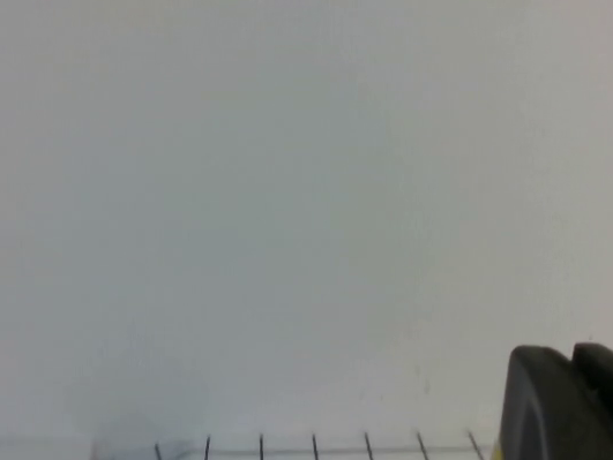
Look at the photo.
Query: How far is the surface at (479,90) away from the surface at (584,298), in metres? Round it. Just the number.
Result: 0.22
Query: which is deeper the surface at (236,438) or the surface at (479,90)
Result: surface at (236,438)
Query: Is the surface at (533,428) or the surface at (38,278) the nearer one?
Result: surface at (533,428)
